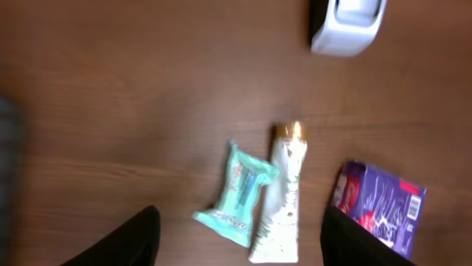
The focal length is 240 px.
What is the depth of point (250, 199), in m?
0.343
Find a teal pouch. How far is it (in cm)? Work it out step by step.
Pixel: (251, 173)
Endpoints: (219, 233), (258, 160)
Apparent size = √((258 - 219)² + (233 - 160)²) = 83 px
Physical size ≈ 11.9 cm
Distance = focal length · physical size / apparent size = 240 · 11.9 / 83 = 34.4 cm
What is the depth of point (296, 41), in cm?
41.0
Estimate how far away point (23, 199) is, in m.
0.324
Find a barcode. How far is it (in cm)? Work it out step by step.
Pixel: (415, 202)
Endpoints: (411, 219), (416, 196)
Apparent size = √((416 - 411)² + (219 - 196)²) = 24 px
Physical size ≈ 3.5 cm
Distance = focal length · physical size / apparent size = 240 · 3.5 / 24 = 35.0 cm
